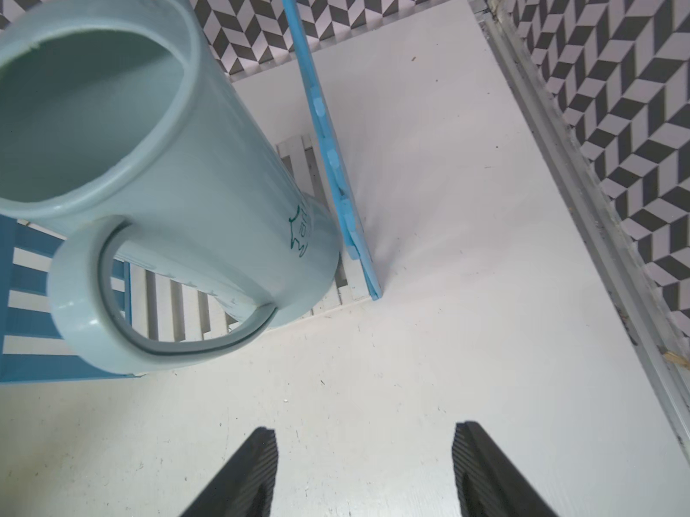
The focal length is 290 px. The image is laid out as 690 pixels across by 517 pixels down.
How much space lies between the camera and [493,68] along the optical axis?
14.83 inches

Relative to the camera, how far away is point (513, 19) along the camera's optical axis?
433 millimetres

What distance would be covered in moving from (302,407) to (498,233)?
26.2cm

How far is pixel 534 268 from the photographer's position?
30.1 centimetres

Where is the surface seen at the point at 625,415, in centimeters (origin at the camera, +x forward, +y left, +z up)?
(25.9, -24.1, -12.7)

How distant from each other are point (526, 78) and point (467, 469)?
0.466m

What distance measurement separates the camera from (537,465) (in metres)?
0.253

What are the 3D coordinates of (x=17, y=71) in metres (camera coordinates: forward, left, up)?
(0.111, 0.132, 0.070)

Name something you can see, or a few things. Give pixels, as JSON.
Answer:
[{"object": "pale blue can", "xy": [176, 156]}]

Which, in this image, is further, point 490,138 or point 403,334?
point 490,138

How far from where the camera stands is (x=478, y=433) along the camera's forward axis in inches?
2.93

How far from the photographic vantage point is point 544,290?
0.294 metres

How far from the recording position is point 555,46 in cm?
38.2

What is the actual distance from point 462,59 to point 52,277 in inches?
17.96

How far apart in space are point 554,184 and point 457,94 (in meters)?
0.151

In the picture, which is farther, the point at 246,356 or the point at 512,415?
the point at 246,356

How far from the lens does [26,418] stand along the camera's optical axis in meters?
0.310

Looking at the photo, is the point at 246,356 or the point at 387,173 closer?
the point at 246,356
